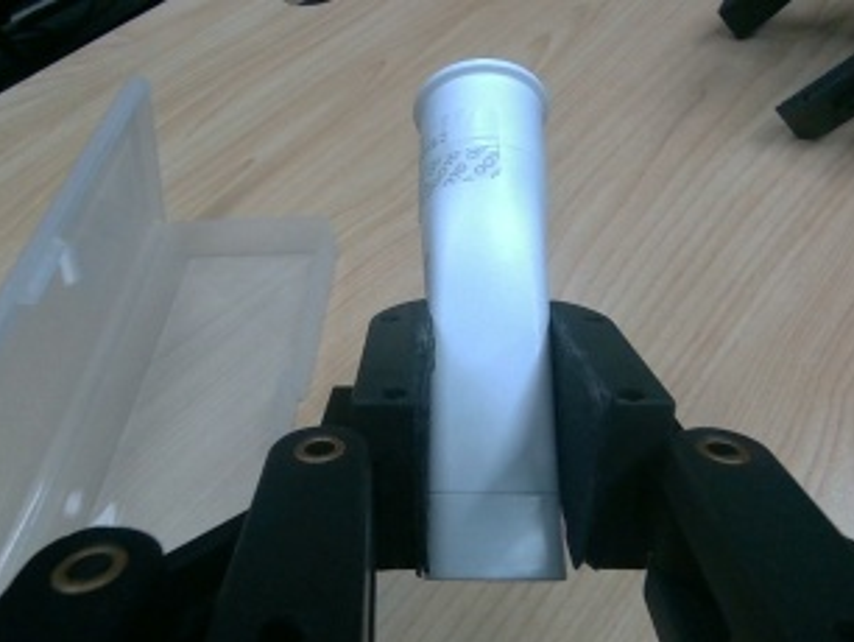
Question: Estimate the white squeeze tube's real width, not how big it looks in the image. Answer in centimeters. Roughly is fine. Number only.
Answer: 2

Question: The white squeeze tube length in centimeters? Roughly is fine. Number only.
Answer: 9

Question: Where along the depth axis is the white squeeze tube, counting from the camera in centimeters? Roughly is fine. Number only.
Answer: 10

